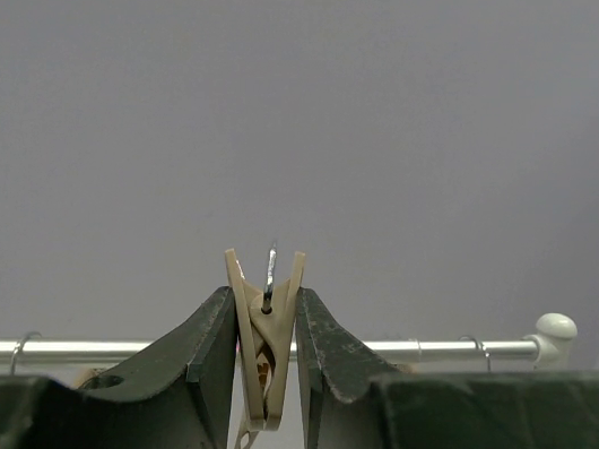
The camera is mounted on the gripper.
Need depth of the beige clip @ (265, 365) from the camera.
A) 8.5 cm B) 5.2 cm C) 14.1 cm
C
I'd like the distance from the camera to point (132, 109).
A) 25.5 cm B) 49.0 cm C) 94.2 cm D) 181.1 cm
B
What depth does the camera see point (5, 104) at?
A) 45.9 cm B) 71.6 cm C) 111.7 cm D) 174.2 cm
A
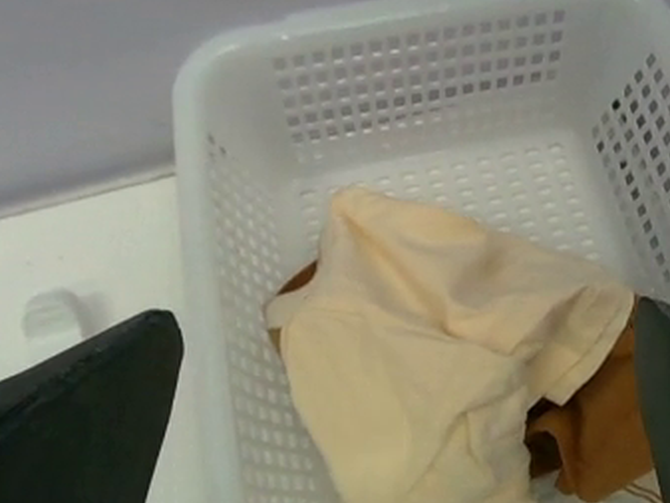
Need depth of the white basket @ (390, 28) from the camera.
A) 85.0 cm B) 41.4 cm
B
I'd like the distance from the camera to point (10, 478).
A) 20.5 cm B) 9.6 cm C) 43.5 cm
B
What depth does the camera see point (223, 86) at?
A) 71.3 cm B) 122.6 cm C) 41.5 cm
C
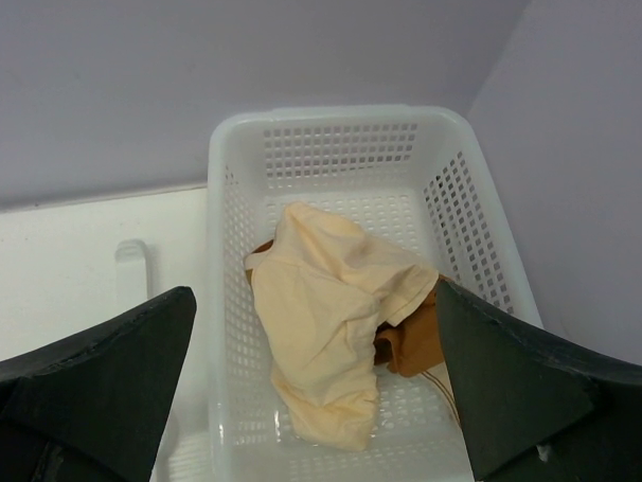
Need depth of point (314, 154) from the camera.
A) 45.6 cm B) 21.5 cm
A
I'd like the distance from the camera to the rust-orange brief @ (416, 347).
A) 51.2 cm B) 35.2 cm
B
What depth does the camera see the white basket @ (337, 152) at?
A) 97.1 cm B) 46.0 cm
B
